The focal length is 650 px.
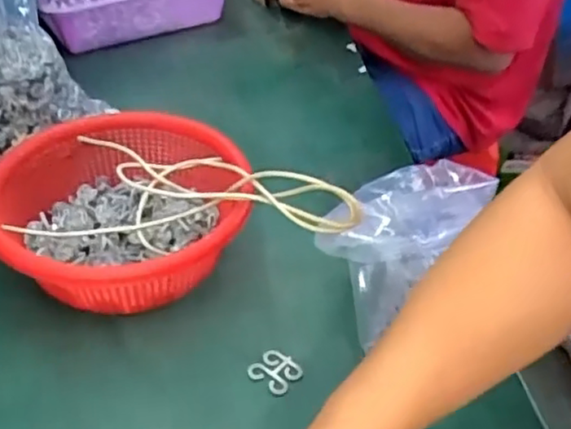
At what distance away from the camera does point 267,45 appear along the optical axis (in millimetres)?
885

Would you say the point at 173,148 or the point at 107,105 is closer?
the point at 173,148

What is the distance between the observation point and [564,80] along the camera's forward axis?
1582 millimetres

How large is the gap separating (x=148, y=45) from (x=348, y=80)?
0.282 m

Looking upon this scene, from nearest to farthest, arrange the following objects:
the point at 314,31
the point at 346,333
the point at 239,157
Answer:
the point at 346,333 → the point at 239,157 → the point at 314,31

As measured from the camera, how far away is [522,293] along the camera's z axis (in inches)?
13.36

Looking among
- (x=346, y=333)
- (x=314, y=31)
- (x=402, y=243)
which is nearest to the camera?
(x=402, y=243)

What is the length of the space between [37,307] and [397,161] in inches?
16.92

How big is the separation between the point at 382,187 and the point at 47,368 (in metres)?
0.315

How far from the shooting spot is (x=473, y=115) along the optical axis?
3.399 ft

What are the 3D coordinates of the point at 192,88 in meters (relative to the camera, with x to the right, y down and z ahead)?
(-0.121, -0.164, 0.841)

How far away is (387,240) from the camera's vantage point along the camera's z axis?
0.488m

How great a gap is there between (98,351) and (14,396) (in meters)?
0.070

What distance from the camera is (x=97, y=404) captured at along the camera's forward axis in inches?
19.20

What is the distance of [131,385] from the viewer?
502 mm

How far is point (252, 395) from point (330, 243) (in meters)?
0.135

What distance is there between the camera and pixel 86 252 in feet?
1.829

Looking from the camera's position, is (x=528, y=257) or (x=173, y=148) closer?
(x=528, y=257)

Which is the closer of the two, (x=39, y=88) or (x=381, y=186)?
(x=381, y=186)

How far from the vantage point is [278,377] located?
516mm

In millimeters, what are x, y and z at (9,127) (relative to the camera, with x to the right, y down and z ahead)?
(-269, -85, 629)

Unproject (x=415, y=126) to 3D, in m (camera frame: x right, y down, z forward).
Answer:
(0.206, -0.138, 1.023)

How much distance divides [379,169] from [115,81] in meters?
0.353
